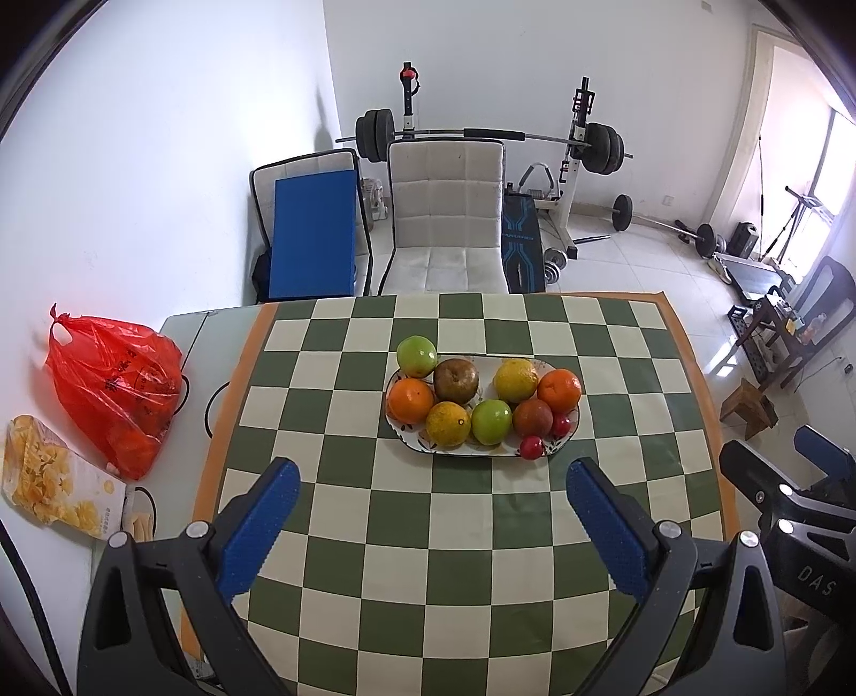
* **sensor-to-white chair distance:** 109.8 cm
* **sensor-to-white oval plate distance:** 42.5 cm
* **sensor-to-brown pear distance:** 43.0 cm
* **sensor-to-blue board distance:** 97.0 cm
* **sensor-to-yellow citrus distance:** 43.0 cm
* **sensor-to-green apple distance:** 44.5 cm
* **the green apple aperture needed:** 5.7 cm
